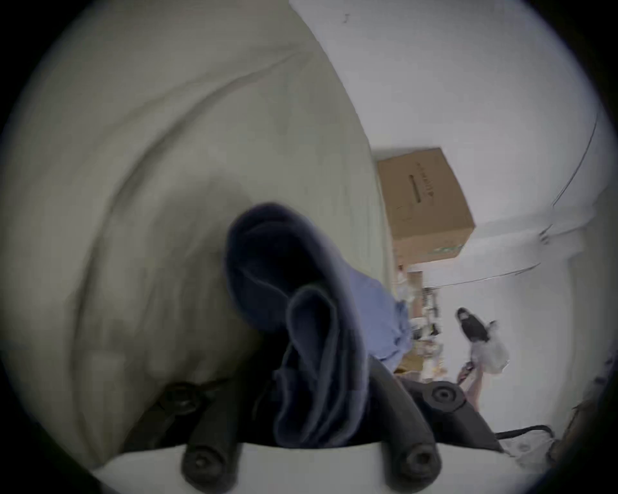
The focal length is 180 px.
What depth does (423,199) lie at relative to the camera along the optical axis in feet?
2.886

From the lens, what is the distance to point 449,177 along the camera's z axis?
817mm

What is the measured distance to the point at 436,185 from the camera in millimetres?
852

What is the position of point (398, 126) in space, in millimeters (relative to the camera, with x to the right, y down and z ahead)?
(525, -718, 845)

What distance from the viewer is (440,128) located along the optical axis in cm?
77.5

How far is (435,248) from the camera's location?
970 millimetres

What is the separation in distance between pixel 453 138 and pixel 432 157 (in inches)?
9.15

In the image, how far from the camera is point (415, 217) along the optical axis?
88.0 cm

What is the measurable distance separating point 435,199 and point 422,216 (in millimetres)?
136

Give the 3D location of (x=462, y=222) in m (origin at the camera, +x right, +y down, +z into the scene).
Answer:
(0.790, -0.132, 0.723)

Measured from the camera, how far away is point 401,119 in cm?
79.3

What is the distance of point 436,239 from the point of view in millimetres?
863

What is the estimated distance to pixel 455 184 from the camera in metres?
0.785

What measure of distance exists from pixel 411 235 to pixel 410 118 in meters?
0.682

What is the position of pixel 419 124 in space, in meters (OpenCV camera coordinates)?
(0.654, -0.731, 0.797)
